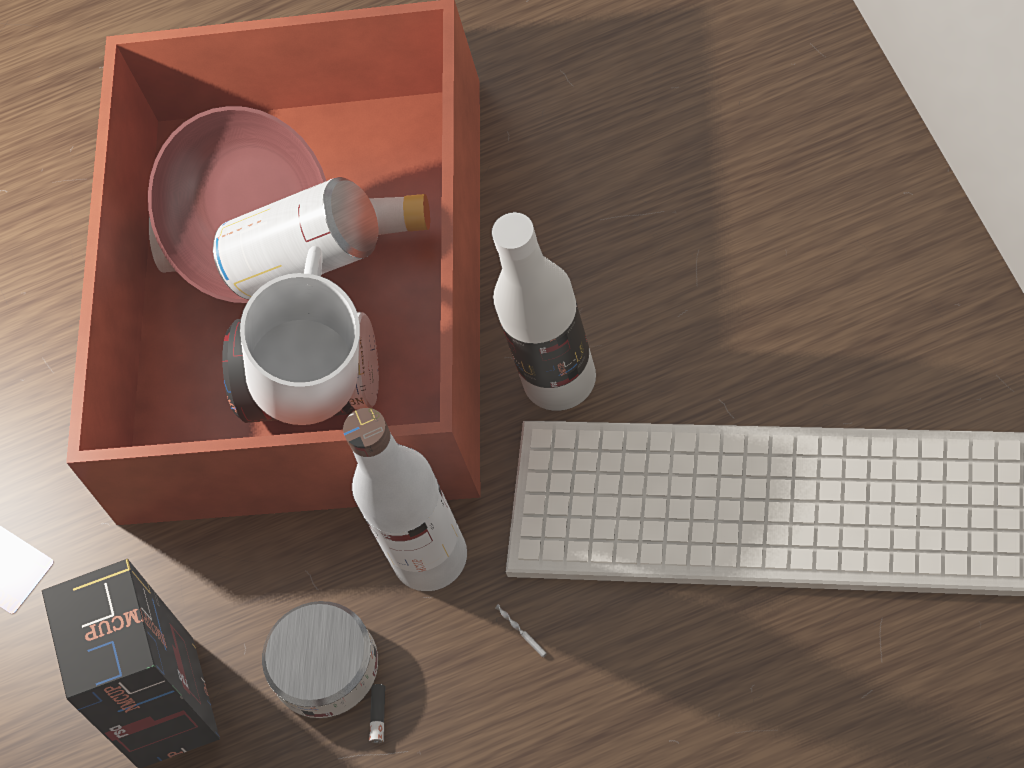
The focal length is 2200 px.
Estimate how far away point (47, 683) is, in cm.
173.5
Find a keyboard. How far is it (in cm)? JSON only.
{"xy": [770, 507], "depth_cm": 168.4}
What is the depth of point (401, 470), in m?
1.572
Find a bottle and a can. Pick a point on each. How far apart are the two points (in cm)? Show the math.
Bottle: pixel (540, 319), depth ≈ 164.4 cm
Can: pixel (320, 659), depth ≈ 166.8 cm
Difference across the image ≈ 30.6 cm
Depth difference = 166.8 - 164.4 = 2.4 cm
Total distance = √(difference across the image² + depth difference²) = √(30.6² + 2.4²) = 30.7 cm
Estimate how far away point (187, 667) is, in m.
1.664
